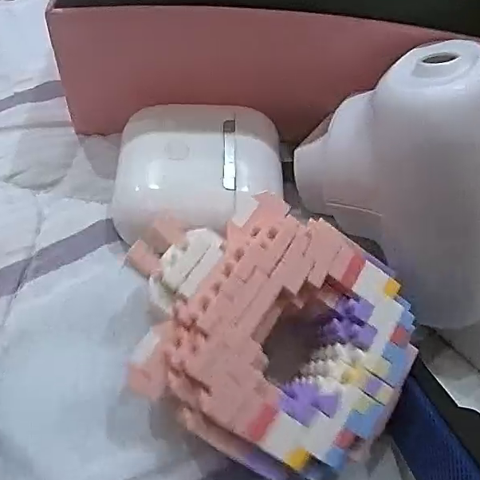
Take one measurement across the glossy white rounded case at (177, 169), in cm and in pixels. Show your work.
True size ≈ 4.2 cm
Opposite edges: (115, 178), (280, 156)
Size in pixels = √((280 - 115)² + (178 - 156)²) = 166 px
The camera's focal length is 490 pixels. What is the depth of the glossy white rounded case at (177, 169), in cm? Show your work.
Depth = focal length · true size / size in pixels = 490 · 4.2 / 166 = 12.4 cm
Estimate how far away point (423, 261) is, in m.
0.10
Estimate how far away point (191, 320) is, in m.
0.09
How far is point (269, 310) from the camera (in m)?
0.09
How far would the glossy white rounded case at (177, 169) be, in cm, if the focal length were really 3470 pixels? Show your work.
Depth = focal length · true size / size in pixels = 3470 · 4.2 / 166 = 87.8 cm
